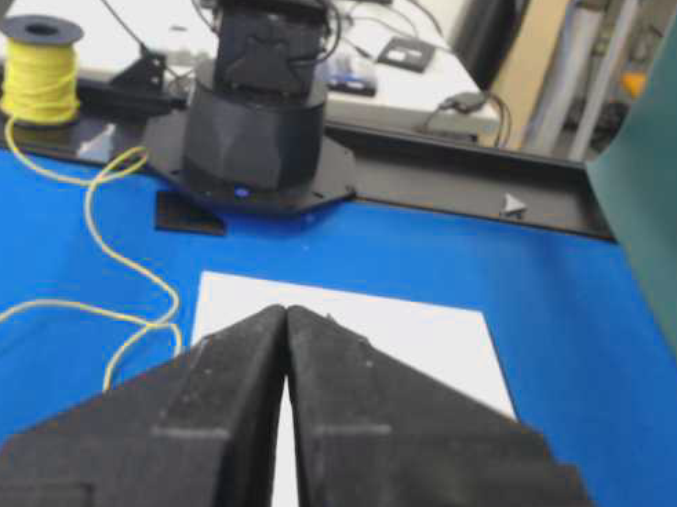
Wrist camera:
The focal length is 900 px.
Nearer to camera: the surface at <72, 445>, or the yellow solder spool at pixel <43, 73>? Reply in plain English.

It's the surface at <72, 445>.

Give the depth of the surface at <487, 72> relative to the camera. Use cm. Reply in plain English.

Its depth is about 210.6 centimeters.

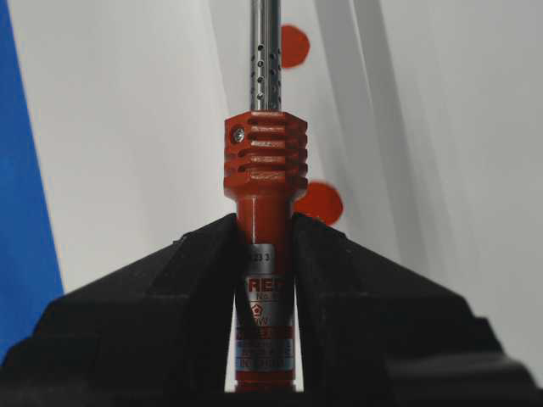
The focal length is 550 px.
Nearer to camera: the handle at pixel <265, 221>, or the surface at <78, 103>? Reply in plain English.

It's the handle at pixel <265, 221>.

Give the depth of the surface at <215, 52> relative to the camera. Use cm. Reply in plain English.

Its depth is about 23.2 centimeters.

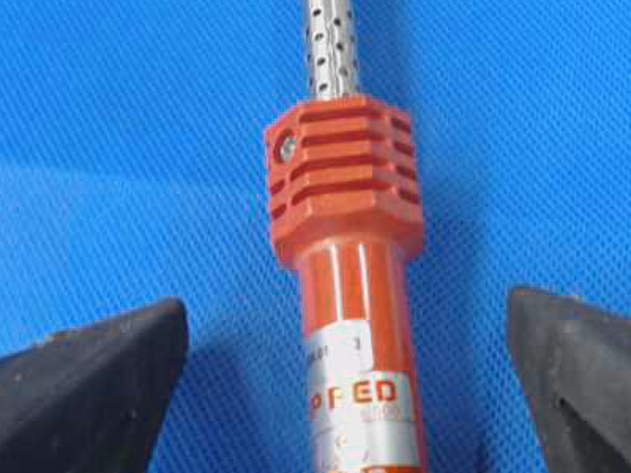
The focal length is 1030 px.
Nearer to camera: the surface at <533, 262>, or the surface at <2, 43>? Reply in plain English.

It's the surface at <533, 262>.

Give the depth of the surface at <489, 96> relative to the camera. Use cm. Reply in plain English.

Its depth is about 18.1 centimeters.

